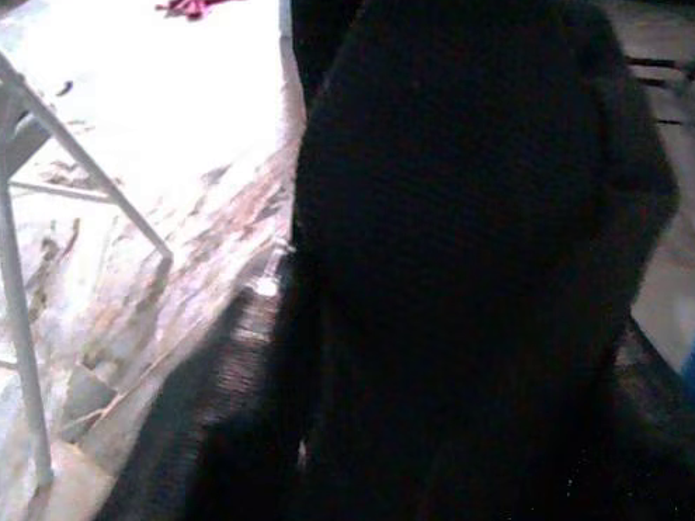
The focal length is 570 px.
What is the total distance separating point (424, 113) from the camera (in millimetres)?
61

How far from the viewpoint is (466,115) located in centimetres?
6.0

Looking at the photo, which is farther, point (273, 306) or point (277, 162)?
point (277, 162)

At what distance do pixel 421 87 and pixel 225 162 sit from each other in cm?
117.4

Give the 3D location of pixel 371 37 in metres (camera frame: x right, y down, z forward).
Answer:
(0.003, -0.025, 0.063)

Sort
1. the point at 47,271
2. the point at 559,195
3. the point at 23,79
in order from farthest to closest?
the point at 47,271 > the point at 23,79 > the point at 559,195

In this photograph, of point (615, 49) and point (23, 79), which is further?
point (23, 79)

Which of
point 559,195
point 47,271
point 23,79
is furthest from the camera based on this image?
point 47,271

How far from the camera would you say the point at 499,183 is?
6.0 cm

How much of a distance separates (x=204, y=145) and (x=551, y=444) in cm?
123.4

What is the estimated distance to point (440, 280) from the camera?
0.206 ft

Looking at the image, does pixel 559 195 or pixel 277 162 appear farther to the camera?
pixel 277 162

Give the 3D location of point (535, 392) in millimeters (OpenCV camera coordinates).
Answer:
(21, 15, 64)

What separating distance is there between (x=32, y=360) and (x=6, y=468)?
0.693ft

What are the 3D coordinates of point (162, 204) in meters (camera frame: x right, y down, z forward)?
(-0.361, -0.110, 1.120)

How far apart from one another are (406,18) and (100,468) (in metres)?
0.892

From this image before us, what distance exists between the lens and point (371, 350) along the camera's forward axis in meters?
0.072

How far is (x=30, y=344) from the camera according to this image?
0.721 metres

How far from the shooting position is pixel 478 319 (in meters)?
0.063

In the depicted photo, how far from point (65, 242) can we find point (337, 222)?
3.727 ft

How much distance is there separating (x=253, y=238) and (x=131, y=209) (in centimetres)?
23.8

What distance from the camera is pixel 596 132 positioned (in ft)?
0.197

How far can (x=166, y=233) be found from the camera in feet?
3.525
